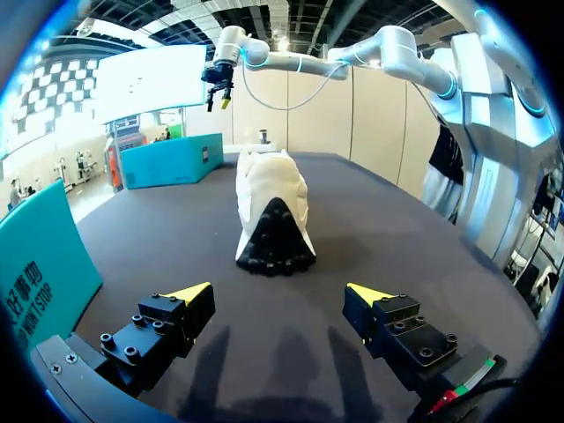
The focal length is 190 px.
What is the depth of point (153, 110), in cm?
111.1
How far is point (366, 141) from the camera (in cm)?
207.3
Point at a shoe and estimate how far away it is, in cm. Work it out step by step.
Location: (275, 242)
Opposite edges: (239, 212), (307, 212)
Span in pixels = 307 - 239 = 68 px
Physical span ≈ 7.0 cm
Depth = focal length × physical span / span in pixels = 190 × 7.0 / 68 = 19.6 cm
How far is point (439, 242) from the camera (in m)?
0.238
